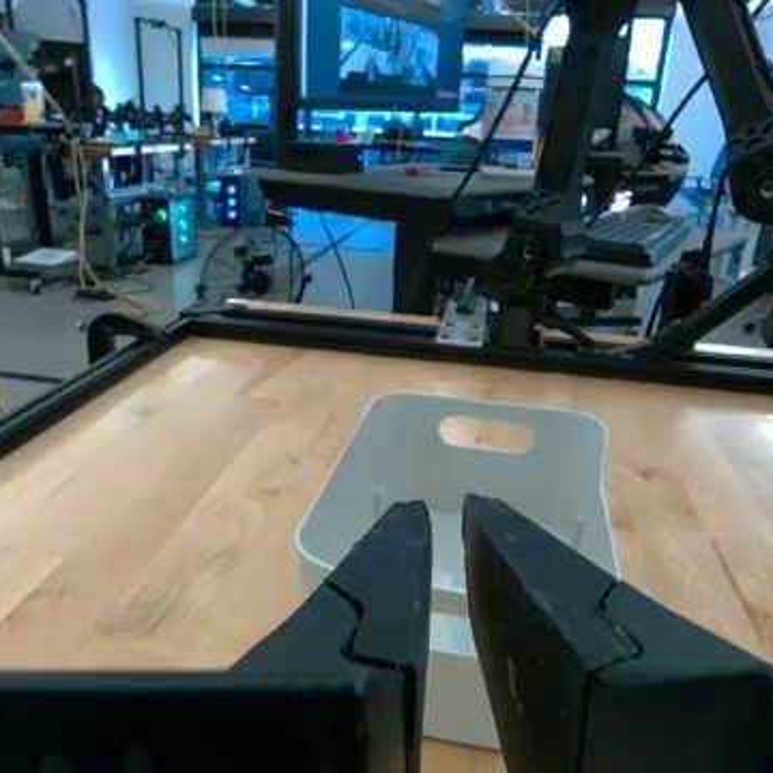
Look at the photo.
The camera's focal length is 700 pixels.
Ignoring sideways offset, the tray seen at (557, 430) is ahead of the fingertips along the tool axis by 11 inches.
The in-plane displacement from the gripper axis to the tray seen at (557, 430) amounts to 4 inches right and 4 inches down.
